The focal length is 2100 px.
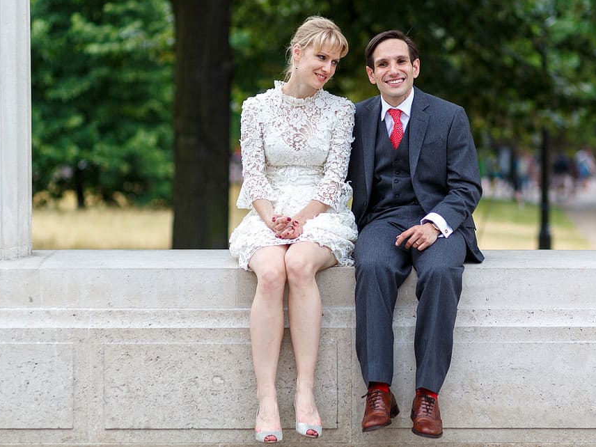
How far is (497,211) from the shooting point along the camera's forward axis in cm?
5633

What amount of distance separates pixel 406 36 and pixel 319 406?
6.46 ft

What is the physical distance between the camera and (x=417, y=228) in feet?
32.6

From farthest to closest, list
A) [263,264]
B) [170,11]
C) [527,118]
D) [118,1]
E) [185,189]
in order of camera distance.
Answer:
[118,1]
[170,11]
[527,118]
[185,189]
[263,264]

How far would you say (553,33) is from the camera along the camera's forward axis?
33282 mm

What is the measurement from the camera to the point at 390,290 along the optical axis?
32.1 ft

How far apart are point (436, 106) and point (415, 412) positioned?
174 cm

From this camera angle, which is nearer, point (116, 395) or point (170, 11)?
point (116, 395)

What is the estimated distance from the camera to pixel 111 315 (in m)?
10.2

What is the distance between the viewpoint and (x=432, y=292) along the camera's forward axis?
9.60 m

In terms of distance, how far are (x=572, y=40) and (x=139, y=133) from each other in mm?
23299

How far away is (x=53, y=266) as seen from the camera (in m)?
10.2

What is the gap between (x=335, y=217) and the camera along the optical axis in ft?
34.1

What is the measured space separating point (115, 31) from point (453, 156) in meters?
38.8

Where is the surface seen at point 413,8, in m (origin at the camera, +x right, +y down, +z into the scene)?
(1.38, -2.59, 25.16)

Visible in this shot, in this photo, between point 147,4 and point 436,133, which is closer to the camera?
point 436,133

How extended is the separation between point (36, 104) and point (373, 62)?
136ft

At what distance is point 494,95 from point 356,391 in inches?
694

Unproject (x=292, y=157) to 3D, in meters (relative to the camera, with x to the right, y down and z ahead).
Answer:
(-0.03, -0.33, 10.56)

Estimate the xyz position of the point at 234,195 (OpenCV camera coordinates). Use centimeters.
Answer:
(-198, -87, 6508)

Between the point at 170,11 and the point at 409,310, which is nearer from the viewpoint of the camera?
the point at 409,310

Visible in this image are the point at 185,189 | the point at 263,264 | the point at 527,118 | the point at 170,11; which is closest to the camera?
the point at 263,264

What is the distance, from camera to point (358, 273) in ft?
32.2
